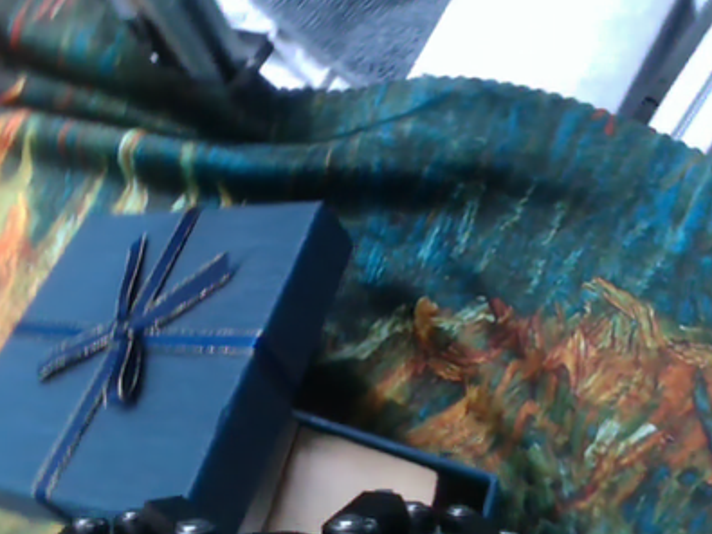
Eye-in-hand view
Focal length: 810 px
> Let me know whether the spot at 166,423 is farther from the camera than 10 cm.
Yes
> How far does the spot at 550,110 lie from the point of view of this shot? No need to be exact.
39 cm
> How far does the camera sit from the spot at 271,511? No need to be exact.
33 cm
> Please report the distance between the lens and the spot at 155,358. No need to be exact.
33 cm
> Find the distance between the spot at 271,511 and the spot at 166,423. No need to be exact.
6 cm
> Please report the distance between the lens and the spot at 325,506. No need to be exact.
33 cm
